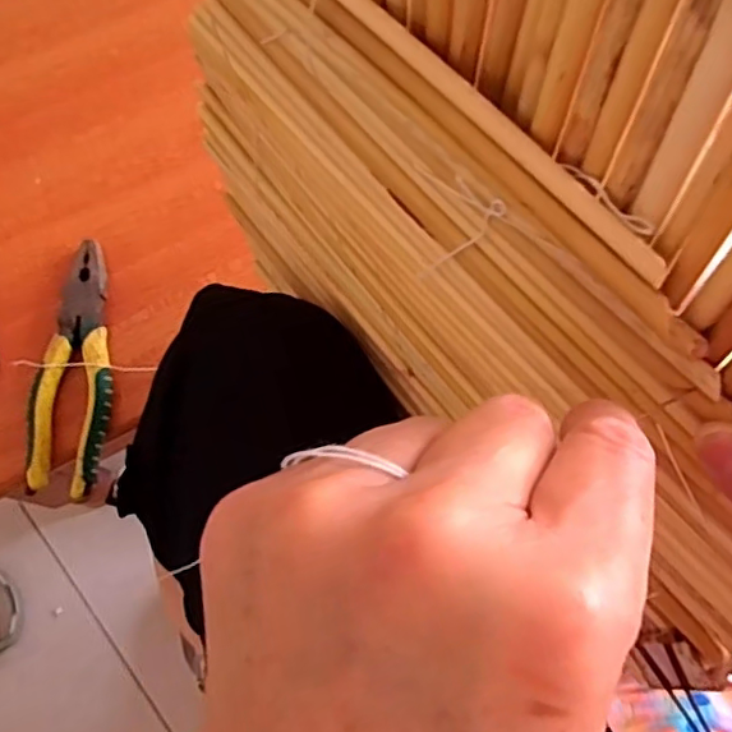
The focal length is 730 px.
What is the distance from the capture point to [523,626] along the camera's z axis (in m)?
0.10

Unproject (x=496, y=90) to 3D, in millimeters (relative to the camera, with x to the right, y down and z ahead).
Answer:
(37, -78, 202)

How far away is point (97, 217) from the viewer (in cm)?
59.1

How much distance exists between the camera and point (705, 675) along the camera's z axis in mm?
271

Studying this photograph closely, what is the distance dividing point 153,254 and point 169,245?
0.045 feet

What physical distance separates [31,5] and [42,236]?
22.8cm

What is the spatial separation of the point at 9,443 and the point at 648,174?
20.05 inches

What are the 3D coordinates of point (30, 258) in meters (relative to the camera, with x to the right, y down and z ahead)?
(-0.255, -0.082, 0.581)

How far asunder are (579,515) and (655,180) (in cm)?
9.1

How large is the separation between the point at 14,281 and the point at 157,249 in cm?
10.8

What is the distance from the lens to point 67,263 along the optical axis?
58.1cm

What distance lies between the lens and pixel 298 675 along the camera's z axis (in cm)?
12.0

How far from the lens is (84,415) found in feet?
1.76

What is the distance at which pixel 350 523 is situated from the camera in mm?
118

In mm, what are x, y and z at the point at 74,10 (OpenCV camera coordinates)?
(-250, -308, 656)

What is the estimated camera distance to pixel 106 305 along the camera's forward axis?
1.854 feet

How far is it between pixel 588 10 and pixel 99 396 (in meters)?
0.46

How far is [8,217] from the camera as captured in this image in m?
0.59
